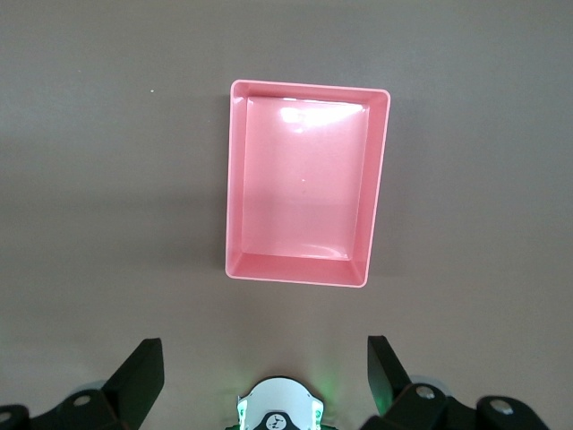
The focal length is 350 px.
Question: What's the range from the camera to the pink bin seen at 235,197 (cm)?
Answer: The pink bin seen at 235,197 sits about 60.7 cm away.

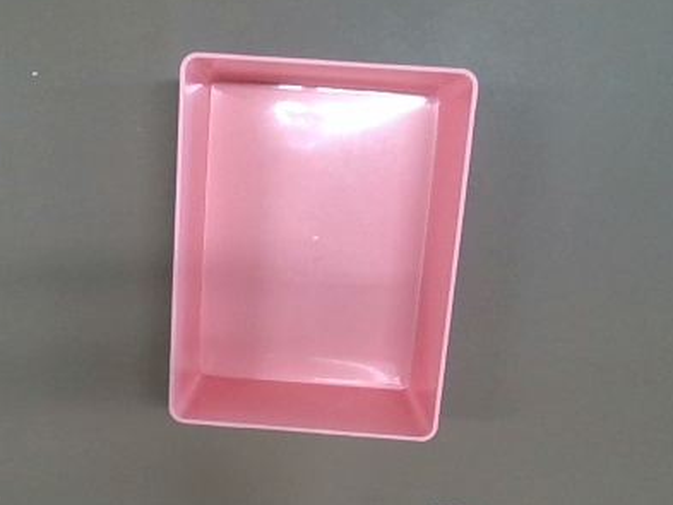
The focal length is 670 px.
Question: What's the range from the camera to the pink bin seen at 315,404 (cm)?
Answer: The pink bin seen at 315,404 sits about 64.3 cm away.

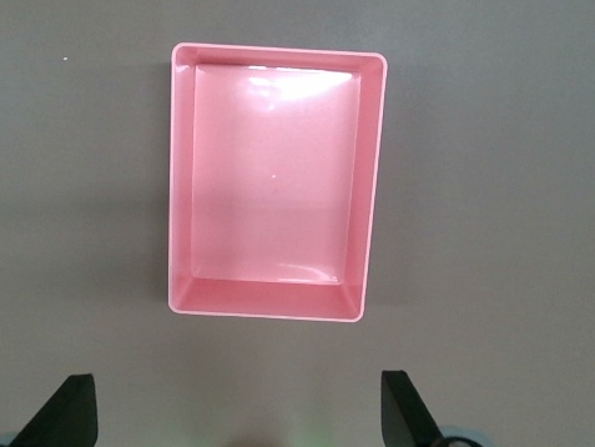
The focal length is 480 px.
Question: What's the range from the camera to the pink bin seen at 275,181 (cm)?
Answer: The pink bin seen at 275,181 sits about 66.4 cm away.

